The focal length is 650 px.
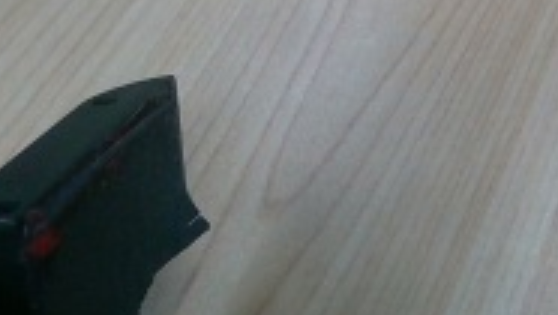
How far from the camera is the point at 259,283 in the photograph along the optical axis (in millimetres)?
115

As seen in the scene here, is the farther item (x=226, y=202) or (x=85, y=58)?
(x=85, y=58)

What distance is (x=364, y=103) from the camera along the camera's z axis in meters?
0.13

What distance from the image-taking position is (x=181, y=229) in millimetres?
104

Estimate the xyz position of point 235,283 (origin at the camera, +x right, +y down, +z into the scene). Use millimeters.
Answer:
(-7, 21, 116)

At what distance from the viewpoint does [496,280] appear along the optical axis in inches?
4.19

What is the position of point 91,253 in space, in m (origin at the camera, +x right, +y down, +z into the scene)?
(-0.020, 0.010, 0.076)

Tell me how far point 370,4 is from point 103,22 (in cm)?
5.9

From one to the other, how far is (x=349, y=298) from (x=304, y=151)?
29 mm

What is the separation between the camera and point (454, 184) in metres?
0.12

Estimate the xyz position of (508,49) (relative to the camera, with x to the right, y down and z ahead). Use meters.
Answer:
(0.046, -0.022, 0.126)

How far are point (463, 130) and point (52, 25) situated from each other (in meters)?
0.09

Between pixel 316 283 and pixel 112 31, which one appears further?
pixel 112 31

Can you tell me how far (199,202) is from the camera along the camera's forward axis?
0.410ft

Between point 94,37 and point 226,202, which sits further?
point 94,37

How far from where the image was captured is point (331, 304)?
0.11 metres

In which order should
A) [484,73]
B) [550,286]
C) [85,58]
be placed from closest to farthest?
[550,286], [484,73], [85,58]

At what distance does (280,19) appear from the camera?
14.1 centimetres

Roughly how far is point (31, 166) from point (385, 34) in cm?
8.0

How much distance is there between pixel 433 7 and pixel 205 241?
66mm

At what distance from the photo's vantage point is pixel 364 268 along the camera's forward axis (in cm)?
11.2

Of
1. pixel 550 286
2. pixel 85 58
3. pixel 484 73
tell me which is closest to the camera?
pixel 550 286
